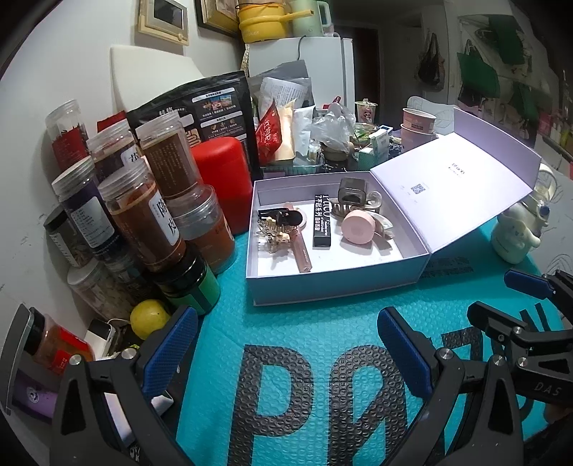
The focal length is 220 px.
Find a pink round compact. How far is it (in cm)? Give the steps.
Location: (359, 225)
Endpoints: (342, 222), (374, 231)
Size in pixels = sqrt((374 - 342)**2 + (231 - 222)**2) = 33 px
Actual size ~ 4.8 cm
Depth = focal length * actual size / size in pixels = 220 * 4.8 / 33 = 32.0 cm
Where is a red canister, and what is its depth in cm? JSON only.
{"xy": [221, 161], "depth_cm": 29.1}
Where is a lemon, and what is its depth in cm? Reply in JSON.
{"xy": [148, 317], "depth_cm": 21.6}
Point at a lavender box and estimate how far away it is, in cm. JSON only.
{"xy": [452, 183], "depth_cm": 25.3}
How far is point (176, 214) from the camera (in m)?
0.247
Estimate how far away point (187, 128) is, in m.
0.333
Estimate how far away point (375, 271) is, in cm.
23.4
